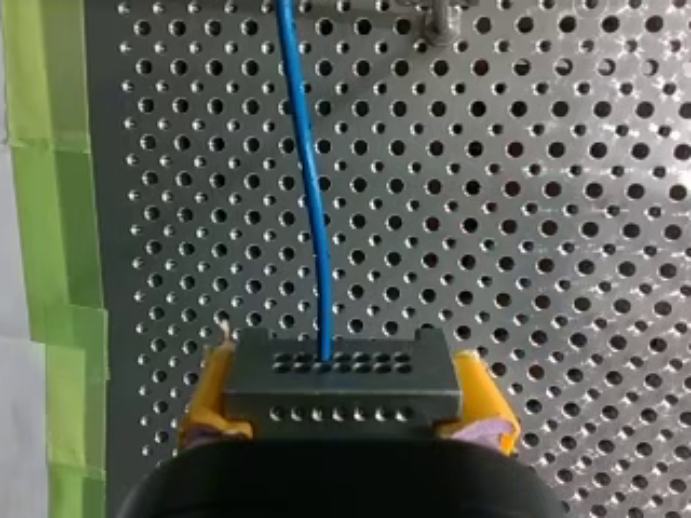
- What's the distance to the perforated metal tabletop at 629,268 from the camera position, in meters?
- I'd estimate 0.345 m.
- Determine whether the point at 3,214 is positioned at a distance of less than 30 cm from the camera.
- No.
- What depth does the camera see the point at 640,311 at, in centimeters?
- Estimated at 34.6 cm.
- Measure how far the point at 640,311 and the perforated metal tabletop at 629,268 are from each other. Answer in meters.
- Just about 0.024 m.
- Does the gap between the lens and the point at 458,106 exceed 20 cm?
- Yes.
